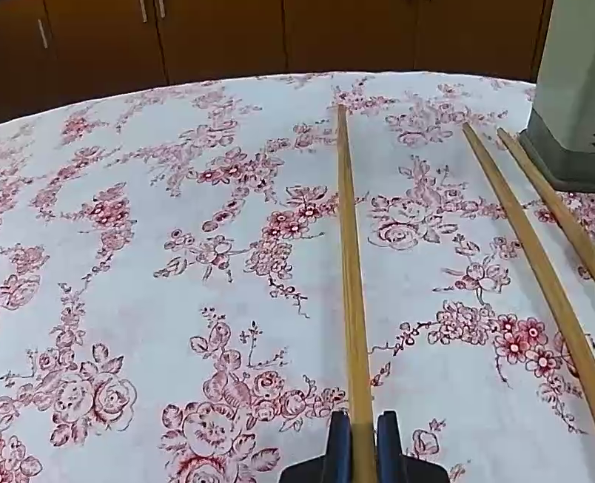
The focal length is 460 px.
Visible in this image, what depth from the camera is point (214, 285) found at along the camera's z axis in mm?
174

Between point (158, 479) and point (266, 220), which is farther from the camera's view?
point (266, 220)

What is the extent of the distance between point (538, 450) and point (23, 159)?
1.134ft

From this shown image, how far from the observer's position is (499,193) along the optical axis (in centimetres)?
19.9

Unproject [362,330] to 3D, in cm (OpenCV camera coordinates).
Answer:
(2.1, 2.9, 14.4)

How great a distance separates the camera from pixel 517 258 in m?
0.171

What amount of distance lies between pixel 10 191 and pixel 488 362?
11.27 inches

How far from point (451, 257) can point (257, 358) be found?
0.085 metres

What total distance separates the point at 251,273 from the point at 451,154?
4.95 inches

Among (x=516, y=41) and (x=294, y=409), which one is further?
(x=516, y=41)

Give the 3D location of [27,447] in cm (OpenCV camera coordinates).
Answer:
(-9.8, 6.6, 12.7)

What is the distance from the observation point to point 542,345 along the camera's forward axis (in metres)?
0.139

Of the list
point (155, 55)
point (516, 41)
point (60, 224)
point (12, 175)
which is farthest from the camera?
point (155, 55)

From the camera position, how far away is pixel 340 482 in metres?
0.086

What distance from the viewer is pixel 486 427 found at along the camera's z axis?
0.120 metres

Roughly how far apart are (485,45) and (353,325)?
135.6cm

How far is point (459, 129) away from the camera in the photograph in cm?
24.9

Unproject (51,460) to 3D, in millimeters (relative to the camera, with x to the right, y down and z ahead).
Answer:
(-85, 68, 124)

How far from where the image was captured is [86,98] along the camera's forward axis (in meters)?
1.412

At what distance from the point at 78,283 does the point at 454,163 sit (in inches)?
7.43

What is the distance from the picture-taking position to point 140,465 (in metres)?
0.122

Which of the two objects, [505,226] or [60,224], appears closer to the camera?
[505,226]

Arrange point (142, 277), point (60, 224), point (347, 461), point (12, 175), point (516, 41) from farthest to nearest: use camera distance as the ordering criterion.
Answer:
point (516, 41)
point (12, 175)
point (60, 224)
point (142, 277)
point (347, 461)
